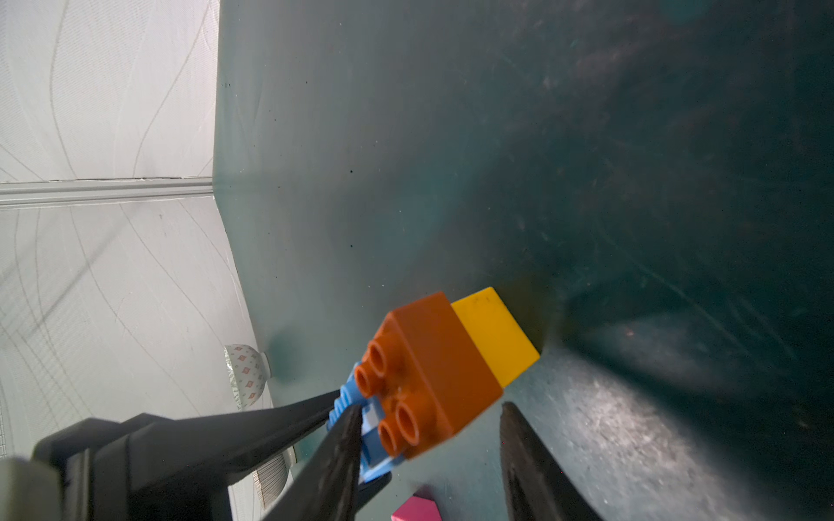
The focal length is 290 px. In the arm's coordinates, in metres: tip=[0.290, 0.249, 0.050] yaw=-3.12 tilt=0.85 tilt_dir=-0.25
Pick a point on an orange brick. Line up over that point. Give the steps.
Orange brick: at (433, 374)
Spot straight below the gripper: (423, 423)
Error right in the image ≈ 0.012 m
Error up in the image ≈ 0.027 m
Image right, in the arm's axes = (cos(yaw), sin(yaw)) = (cos(-3.12), sin(-3.12)) = (-1.000, -0.022)
Image up, in the arm's axes = (-sin(yaw), cos(yaw)) = (0.022, -1.000)
Move = error right × image right + error up × image up = 0.012 × (-1.000, -0.022) + 0.027 × (0.022, -1.000) = (-0.011, -0.027) m
New position = tip + move = (0.290, 0.249) + (-0.011, -0.027) = (0.279, 0.222) m
Length of the move = √((-0.011)² + (-0.027)²) = 0.029 m
Lined up before moving (within 0.02 m)? 0.029 ≥ 0.02, so no
